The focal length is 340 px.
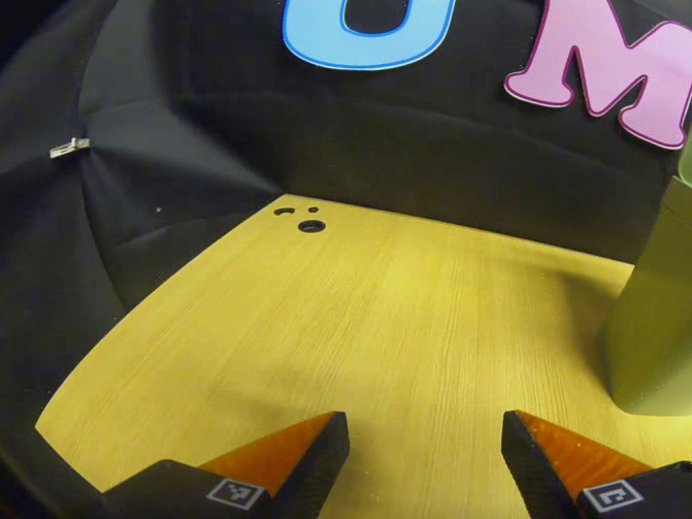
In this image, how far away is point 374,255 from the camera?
1.915 feet

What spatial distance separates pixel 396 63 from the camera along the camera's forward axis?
0.46 metres

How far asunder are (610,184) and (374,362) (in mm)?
554

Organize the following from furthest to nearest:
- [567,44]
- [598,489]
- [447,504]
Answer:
[567,44]
[447,504]
[598,489]

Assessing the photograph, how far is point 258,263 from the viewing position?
55.5cm

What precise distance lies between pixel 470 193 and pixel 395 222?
7.09 inches

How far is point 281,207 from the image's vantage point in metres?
0.75

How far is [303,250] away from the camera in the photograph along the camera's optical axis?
1.949ft

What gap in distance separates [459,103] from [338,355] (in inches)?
18.99

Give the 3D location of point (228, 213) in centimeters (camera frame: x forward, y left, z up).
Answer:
(78.1, 29.7, 13.0)

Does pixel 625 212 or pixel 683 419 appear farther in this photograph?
pixel 625 212

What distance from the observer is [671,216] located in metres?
0.23

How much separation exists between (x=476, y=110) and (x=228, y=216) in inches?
24.37

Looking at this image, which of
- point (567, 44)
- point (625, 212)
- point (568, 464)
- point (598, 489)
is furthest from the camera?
point (625, 212)

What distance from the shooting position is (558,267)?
1.839 ft

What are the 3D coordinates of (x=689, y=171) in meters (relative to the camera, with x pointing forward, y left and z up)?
(0.232, -0.423, 0.143)

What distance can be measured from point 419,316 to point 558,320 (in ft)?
0.75

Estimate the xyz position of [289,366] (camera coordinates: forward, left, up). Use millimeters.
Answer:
(366, 71, -140)

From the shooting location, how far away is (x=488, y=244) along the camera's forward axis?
0.63 meters

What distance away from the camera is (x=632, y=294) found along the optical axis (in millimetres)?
303

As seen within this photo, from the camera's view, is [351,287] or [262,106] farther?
[262,106]

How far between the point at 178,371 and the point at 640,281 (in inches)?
23.25

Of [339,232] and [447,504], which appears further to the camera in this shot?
[339,232]
